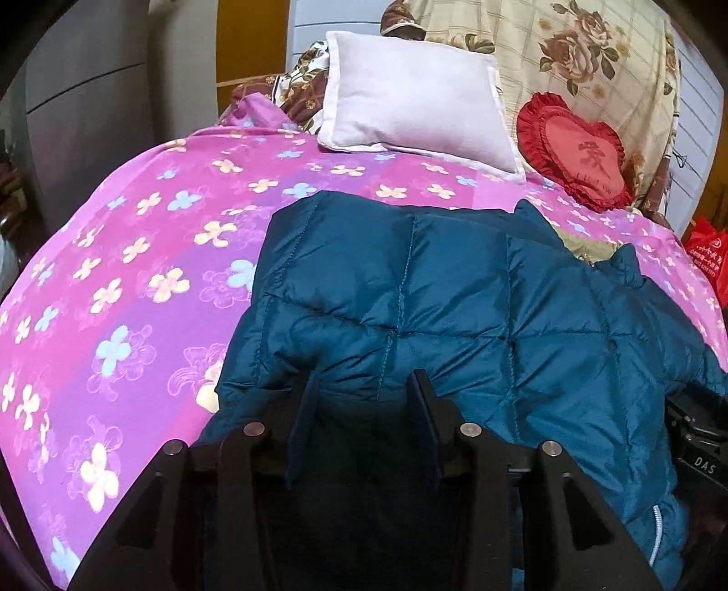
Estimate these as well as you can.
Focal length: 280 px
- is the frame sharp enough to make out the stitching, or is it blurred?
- sharp enough, stitching is visible
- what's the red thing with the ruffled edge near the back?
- a heart-shaped cushion
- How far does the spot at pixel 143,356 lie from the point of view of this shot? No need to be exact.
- About 138 millimeters
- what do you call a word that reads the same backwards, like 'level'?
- It's called a palindrome.
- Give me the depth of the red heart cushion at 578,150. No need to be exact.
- About 518 millimeters
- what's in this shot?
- A dark teal quilted jacket lies on a bed with a pink and purple floral cover, with pillows behind it and black gripper parts in the foreground.
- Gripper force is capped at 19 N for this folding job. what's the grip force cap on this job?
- 19 N
